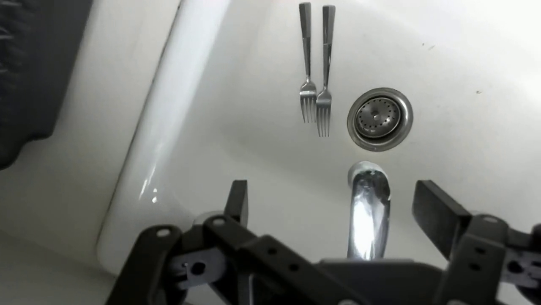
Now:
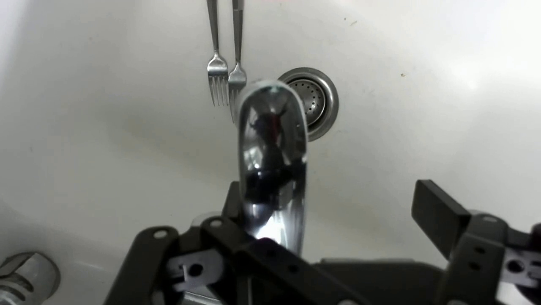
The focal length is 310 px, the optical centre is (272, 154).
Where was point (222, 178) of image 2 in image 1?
[307, 180]
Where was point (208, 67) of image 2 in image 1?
[300, 90]
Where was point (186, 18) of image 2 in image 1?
[285, 52]
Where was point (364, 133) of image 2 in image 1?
[437, 144]
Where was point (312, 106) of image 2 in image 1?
[388, 118]
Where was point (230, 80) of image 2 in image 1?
[317, 102]
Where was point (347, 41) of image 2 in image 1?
[424, 64]
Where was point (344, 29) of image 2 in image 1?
[422, 53]
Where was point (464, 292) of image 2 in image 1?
on the gripper
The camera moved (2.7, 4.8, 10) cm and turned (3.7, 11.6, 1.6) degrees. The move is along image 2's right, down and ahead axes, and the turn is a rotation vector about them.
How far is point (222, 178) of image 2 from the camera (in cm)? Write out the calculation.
Match in image 1: (307, 180)
Lens distortion: small
With the camera's turn undone = (307, 180) rotated by (-3.7, -11.6, -1.6) degrees = (245, 200)
Parallax in x = 245 - 222 = 23 px
Pixels from centre = 245 - 272 = -27 px
Depth = (focal length * move right - pixels from centre * move ahead) / parallax = (310 * 2.7 - (-27) * 10) / 23 = (837 - (-270)) / 23 = 1107 / 23 = 48.1 cm
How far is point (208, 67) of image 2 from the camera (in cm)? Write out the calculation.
Match in image 1: (300, 90)
Lens distortion: small
With the camera's turn undone = (300, 90) rotated by (-3.7, -11.6, -1.6) degrees = (236, 111)
Parallax in y = 111 - 67 = 44 px
Pixels from centre = 111 - 154 = -43 px
Depth = (focal length * move down - pixels from centre * move ahead) / parallax = (310 * 4.8 - (-43) * 10) / 44 = (1488 - (-430)) / 44 = 1918 / 44 = 43.6 cm
